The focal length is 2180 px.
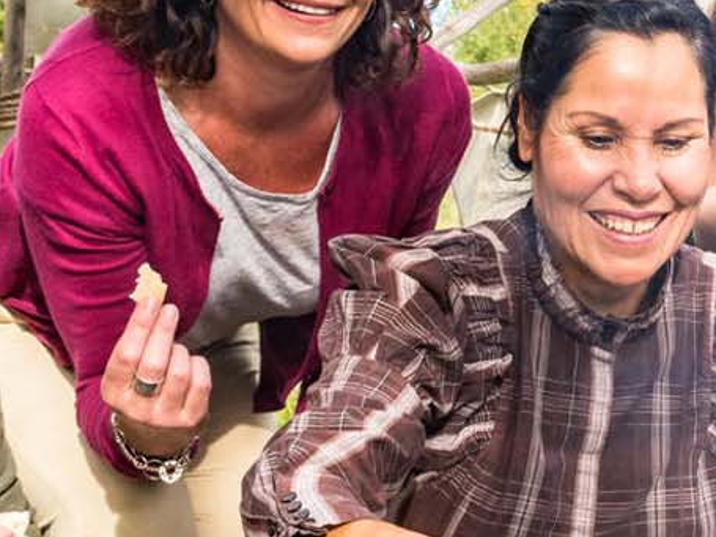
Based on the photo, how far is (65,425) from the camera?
10.1 feet

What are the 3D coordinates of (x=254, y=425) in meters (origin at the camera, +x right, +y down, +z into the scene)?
(-0.14, 0.22, 3.11)

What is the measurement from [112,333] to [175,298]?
89mm

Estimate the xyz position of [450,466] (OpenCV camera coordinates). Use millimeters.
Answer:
(117, 251, 2781)

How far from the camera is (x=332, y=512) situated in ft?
8.46

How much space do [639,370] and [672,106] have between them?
0.35 meters

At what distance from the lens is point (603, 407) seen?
283 cm

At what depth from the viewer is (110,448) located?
296 cm

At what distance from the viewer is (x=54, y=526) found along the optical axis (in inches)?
121

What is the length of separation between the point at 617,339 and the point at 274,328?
0.47 metres

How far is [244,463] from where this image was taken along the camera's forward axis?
312cm

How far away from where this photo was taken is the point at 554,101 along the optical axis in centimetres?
277

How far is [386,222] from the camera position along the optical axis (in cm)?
292

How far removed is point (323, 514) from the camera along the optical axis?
8.42 feet

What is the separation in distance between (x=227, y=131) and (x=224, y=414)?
0.44 metres

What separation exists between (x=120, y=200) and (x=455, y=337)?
0.46 meters

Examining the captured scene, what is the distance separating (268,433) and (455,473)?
42cm

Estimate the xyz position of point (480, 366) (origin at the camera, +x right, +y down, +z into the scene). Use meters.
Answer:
(0.15, 0.12, 2.76)
